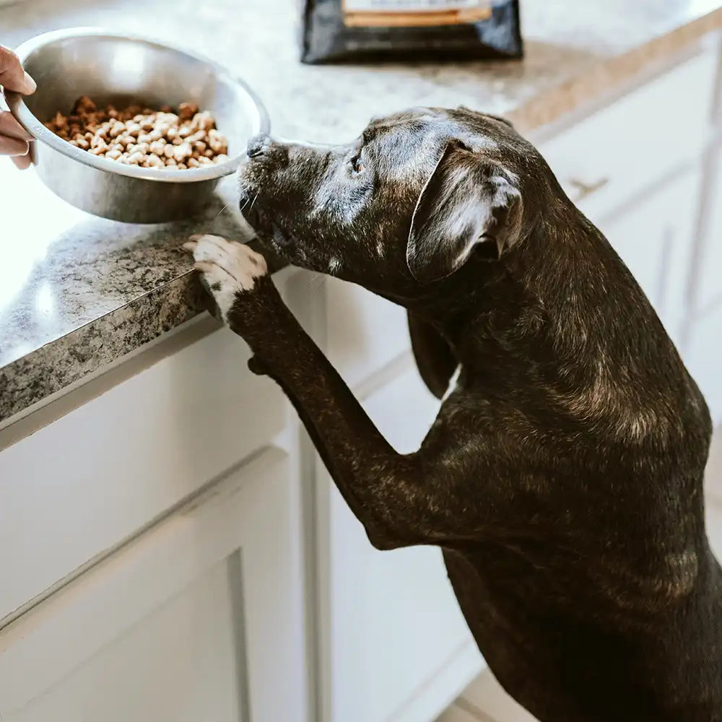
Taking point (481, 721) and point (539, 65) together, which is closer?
point (539, 65)

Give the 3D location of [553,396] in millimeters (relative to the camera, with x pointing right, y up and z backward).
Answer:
(211, -38, -1152)

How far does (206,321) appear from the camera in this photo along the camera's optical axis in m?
1.14

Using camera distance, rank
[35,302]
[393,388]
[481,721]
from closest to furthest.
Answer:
1. [35,302]
2. [393,388]
3. [481,721]

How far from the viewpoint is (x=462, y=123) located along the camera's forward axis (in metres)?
1.15

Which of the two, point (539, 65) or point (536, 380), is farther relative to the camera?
point (539, 65)

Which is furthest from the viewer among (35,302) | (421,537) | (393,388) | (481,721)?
(481,721)

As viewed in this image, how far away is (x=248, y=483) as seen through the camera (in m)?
1.25

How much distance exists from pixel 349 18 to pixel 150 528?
0.81m

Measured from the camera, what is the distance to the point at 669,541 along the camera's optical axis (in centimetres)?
125

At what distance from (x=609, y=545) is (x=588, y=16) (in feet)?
3.14

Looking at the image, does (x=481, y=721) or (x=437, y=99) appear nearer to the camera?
(x=437, y=99)

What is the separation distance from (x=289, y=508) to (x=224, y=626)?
0.55 feet

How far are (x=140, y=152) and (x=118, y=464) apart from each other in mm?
347

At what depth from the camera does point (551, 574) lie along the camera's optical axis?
1.29 m

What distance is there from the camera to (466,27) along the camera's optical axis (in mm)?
1559

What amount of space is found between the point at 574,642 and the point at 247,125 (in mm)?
768

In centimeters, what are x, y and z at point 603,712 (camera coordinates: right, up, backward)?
(32, -47, -140)

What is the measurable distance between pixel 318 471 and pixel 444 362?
22 centimetres

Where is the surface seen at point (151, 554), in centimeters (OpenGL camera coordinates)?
(-23, -21, -114)

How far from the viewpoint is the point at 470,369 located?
1216 mm

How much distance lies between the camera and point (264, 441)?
127 centimetres

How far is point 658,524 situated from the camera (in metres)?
1.23
